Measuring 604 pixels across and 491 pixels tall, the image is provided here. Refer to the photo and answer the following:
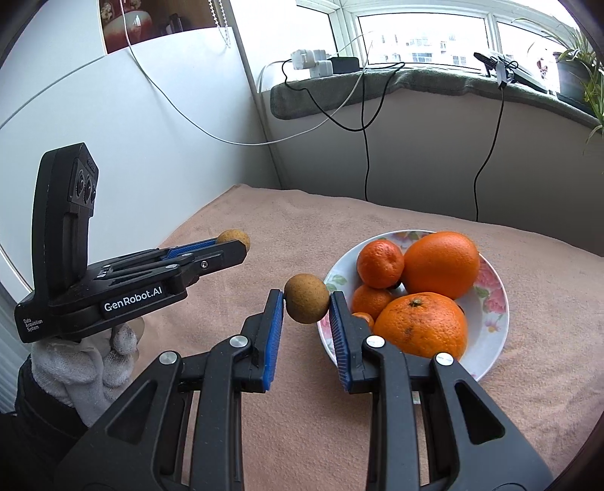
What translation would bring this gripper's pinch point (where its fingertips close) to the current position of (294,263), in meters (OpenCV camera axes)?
(-0.013, -0.005, 0.162)

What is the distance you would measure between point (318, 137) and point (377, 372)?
49.0 centimetres

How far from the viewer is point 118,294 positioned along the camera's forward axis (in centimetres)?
8.3

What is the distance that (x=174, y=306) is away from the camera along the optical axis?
0.894ft

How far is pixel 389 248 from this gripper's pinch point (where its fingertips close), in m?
0.091

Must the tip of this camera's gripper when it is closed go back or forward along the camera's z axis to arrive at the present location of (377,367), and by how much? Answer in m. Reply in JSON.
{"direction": "back", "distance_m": 0.061}

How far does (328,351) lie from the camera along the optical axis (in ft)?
0.529

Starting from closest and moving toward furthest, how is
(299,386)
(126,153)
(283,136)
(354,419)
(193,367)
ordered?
(193,367) → (354,419) → (299,386) → (126,153) → (283,136)

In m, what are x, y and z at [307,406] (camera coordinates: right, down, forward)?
(0.003, 0.138, 0.154)

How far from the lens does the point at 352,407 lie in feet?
0.478

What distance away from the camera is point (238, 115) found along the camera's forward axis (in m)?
0.475

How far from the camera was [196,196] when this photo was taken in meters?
0.440

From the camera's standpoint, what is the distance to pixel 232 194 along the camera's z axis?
1.584ft

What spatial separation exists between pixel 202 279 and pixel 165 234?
16.9cm

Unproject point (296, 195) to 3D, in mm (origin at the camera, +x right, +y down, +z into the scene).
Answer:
(-13, -78, 417)

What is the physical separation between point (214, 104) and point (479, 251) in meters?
0.540

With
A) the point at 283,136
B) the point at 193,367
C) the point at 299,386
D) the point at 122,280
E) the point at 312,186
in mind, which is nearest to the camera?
the point at 193,367

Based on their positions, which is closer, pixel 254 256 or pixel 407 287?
pixel 407 287

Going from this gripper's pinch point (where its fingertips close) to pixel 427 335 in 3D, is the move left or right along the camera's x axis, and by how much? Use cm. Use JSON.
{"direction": "right", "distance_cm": 7.6}

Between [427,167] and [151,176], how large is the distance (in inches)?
20.04

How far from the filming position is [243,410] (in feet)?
0.518

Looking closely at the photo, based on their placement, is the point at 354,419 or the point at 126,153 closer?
the point at 354,419

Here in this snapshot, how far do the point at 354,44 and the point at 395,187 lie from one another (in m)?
0.916

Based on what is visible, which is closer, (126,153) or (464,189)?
(126,153)

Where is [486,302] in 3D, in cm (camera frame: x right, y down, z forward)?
(16.9, 5.9, 15.9)

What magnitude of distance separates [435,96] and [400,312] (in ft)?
1.188

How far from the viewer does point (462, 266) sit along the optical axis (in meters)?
0.156
